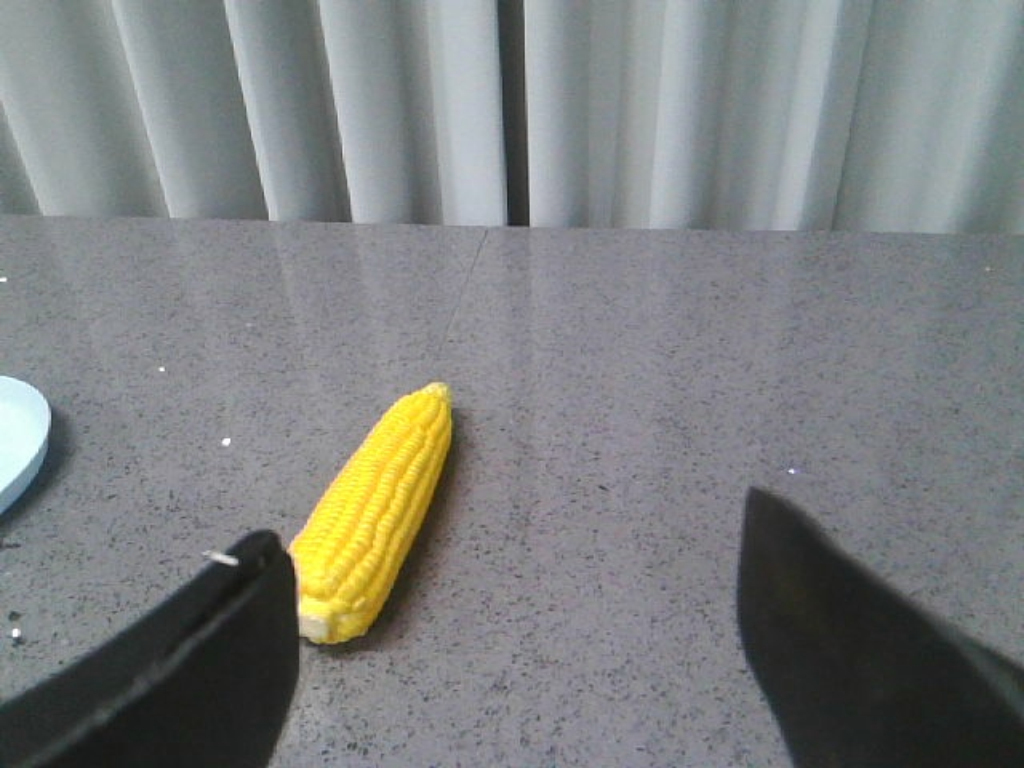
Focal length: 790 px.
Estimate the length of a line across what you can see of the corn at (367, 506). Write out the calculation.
Real size: about 4.7 cm
Edge pixels: (330, 488), (417, 531)
Apparent size = sqrt((417 - 330)^2 + (531 - 488)^2) = 97 px
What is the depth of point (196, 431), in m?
0.49
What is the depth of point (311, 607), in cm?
33.4
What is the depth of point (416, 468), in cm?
39.8
